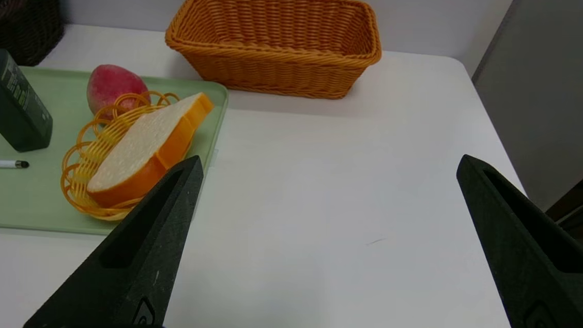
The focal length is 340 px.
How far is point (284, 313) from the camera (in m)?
0.308
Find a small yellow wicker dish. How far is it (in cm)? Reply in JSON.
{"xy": [98, 137], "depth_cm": 37.1}
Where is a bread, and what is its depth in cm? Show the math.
Location: (153, 145)
Opposite edges: (97, 202), (204, 94)
Span in the image = √((204 − 97)² + (202 − 94)²) = 152 px
Actual span ≈ 14.8 cm
Distance = focal length × actual span / span in the image = 340 × 14.8 / 152 = 33.1 cm
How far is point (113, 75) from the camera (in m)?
0.401
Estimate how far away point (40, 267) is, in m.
0.320
